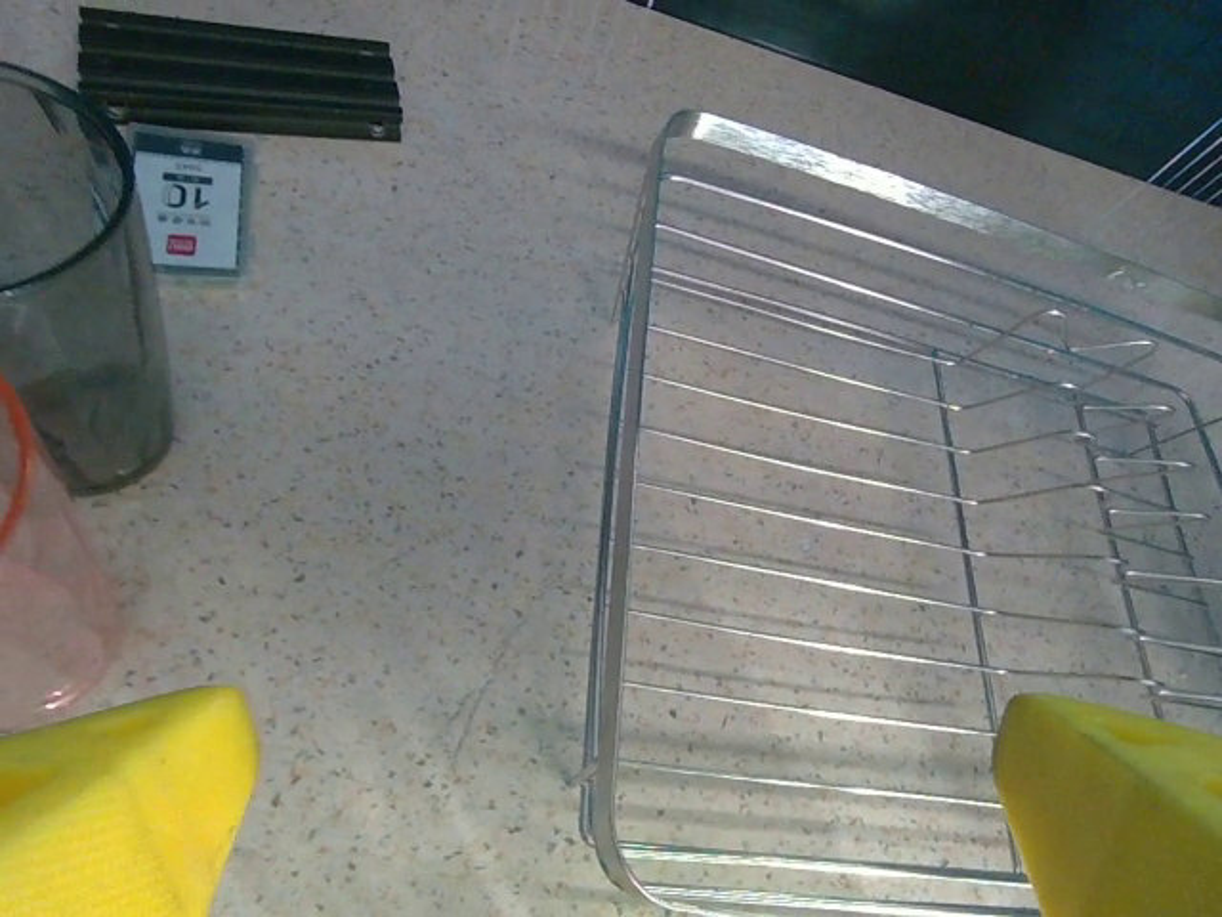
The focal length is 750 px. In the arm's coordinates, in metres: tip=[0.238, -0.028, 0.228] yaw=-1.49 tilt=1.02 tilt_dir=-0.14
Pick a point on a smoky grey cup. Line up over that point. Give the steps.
Smoky grey cup: pixel (67, 287)
Spot straight below the gripper: (423, 817)
Gap right in the image ≈ -0.119 m
Gap up in the image ≈ 0.110 m
Image right, in the arm's axes = (cos(yaw), sin(yaw)) = (cos(-1.49), sin(-1.49)) = (0.081, -0.997)
Image up, in the arm's axes = (-sin(yaw), cos(yaw)) = (0.997, 0.081)
Move = gap right · image right + gap up · image up = -0.119 · (0.081, -0.997) + 0.110 · (0.997, 0.081) = (0.100, 0.128) m
Goal = tip + move = (0.238, -0.028) + (0.100, 0.128) = (0.338, 0.100) m
Distance to move = √(0.100² + 0.128²) = 0.162 m
Lined up before moving (within 0.02 m)? 0.162 ≥ 0.02, so no
